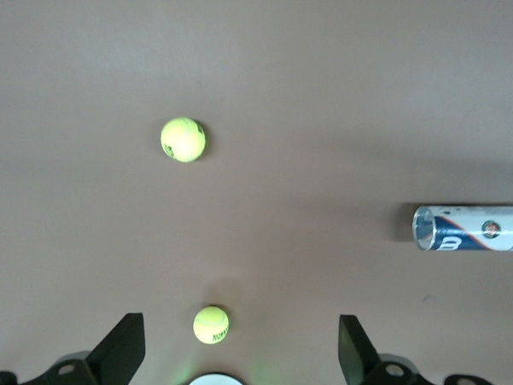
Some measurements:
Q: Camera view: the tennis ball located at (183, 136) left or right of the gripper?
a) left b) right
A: a
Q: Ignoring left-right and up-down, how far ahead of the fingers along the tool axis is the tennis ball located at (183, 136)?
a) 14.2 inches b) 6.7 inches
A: a
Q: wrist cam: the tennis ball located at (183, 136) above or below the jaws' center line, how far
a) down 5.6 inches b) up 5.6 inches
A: b
